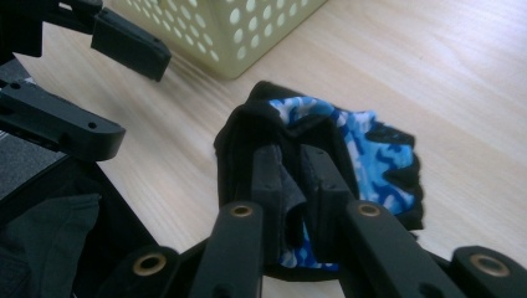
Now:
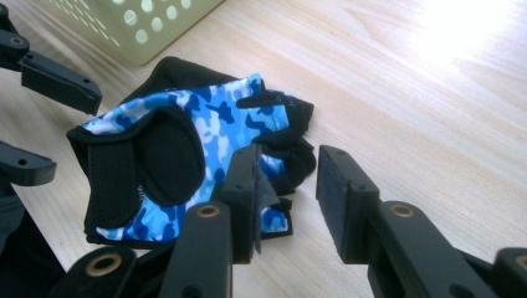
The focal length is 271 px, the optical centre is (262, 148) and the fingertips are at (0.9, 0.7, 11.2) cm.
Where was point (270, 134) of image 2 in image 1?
[396, 170]
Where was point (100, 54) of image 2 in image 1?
[188, 65]
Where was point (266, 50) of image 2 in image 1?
[358, 71]
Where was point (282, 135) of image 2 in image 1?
[407, 172]
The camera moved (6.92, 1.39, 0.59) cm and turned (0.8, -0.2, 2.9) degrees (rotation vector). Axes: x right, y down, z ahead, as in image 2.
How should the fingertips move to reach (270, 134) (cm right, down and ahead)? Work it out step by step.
Match in image 1: (396, 170)
Lens distortion: small
With the camera's turn undone = (396, 170) rotated by (-0.8, 0.2, -2.9) degrees = (398, 167)
Parallax in x = 398 - 270 = 128 px
Pixels from centre = 398 - 262 = 136 px
Depth = (focal length * move right - pixels from centre * move ahead) / parallax = (271 * 6.92 - 136 * 0.59) / 128 = (1875.32 - 80.24) / 128 = 1795.08 / 128 = 14.0 cm
Right of the camera = (x - centre x) * depth / focal length = (270 - 262) * 14.0 / 271 = 0.4 cm
Down from the camera = (y - centre y) * depth / focal length = (134 - 148) * 14.0 / 271 = -0.7 cm
From the fingertips = (right, down, depth) - fingertips = (0.4, -0.7, 14.0) - (0.9, 0.7, 11.2) = (-0.5, -1.4, 2.8) cm
Between the fingers? no
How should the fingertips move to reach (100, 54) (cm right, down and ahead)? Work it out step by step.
Match in image 1: (188, 65)
Lens distortion: small
With the camera's turn undone = (188, 65) rotated by (-0.8, 0.2, -2.9) degrees = (185, 73)
Parallax in x = 185 - 100 = 85 px
Pixels from centre = 185 - 262 = -77 px
Depth = (focal length * move right - pixels from centre * move ahead) / parallax = (271 * 6.92 - (-77) * 0.59) / 85 = (1875.32 - (-45.43)) / 85 = 1920.75 / 85 = 22.6 cm
Right of the camera ≈ -13.7 cm
Down from the camera ≈ -8.0 cm
From the fingertips = (right, down, depth) - fingertips = (-13.7, -8.0, 22.6) - (0.9, 0.7, 11.2) = (-14.6, -8.7, 11.4) cm
Between the fingers? no
